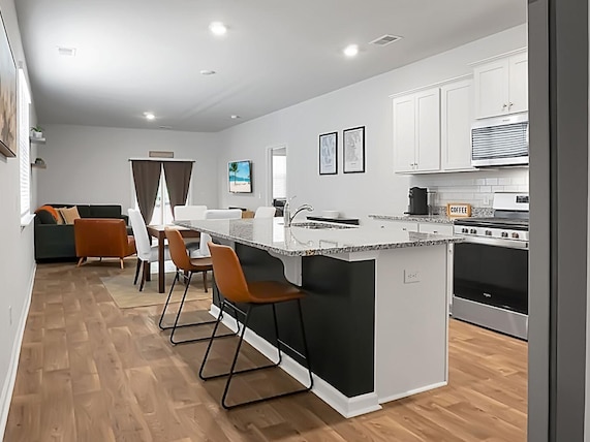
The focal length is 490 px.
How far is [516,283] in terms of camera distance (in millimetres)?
4010

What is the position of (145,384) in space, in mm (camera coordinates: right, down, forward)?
(-930, 1016, 3034)

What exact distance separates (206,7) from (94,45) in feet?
5.21

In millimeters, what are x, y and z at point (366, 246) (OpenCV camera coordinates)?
(375, 133, 2591)

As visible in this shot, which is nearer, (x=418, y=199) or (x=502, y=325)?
(x=502, y=325)

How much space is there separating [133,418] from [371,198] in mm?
4382

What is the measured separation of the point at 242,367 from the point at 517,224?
2.45 metres

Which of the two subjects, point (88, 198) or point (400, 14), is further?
point (88, 198)

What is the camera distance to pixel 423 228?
194 inches

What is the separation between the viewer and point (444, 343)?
303 centimetres

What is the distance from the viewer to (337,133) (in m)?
6.98

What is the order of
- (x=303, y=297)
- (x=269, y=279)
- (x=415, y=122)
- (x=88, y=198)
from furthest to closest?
(x=88, y=198) → (x=415, y=122) → (x=269, y=279) → (x=303, y=297)

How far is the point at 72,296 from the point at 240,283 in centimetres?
358

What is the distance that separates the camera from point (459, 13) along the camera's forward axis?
4.07m

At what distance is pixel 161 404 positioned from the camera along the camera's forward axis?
2.76 m

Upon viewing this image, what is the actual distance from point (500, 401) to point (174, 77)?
17.0 ft

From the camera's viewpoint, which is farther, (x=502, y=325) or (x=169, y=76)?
(x=169, y=76)

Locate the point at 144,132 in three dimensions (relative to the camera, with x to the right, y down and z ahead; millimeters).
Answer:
(-3405, -1994, 11039)

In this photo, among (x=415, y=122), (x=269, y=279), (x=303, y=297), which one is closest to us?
(x=303, y=297)

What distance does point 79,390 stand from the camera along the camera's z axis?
2938 mm

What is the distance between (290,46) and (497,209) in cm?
256

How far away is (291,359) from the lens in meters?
3.25

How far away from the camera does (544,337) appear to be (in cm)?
110
